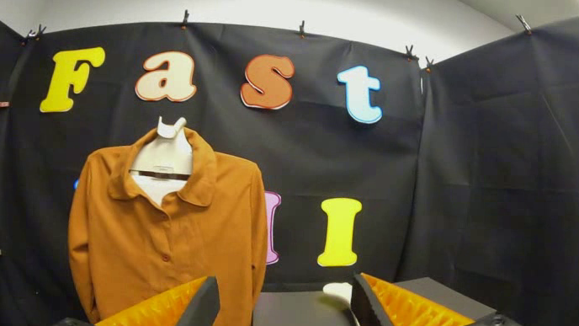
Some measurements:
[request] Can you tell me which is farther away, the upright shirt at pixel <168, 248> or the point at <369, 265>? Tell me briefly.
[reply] The point at <369, 265> lies farther out.
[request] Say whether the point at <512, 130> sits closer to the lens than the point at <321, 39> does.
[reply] Yes
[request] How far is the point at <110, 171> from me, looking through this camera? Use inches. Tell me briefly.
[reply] It's roughly 19.2 inches from the lens.
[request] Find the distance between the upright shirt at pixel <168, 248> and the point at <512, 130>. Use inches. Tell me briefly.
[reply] It's about 43.7 inches.
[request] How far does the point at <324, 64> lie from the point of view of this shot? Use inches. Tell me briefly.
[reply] 41.6 inches, roughly.
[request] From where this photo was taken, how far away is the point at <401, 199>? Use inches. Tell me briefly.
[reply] I'd say 42.5 inches.
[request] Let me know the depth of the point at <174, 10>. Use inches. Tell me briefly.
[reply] About 42.7 inches.
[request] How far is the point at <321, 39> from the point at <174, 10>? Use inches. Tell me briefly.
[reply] ~29.7 inches
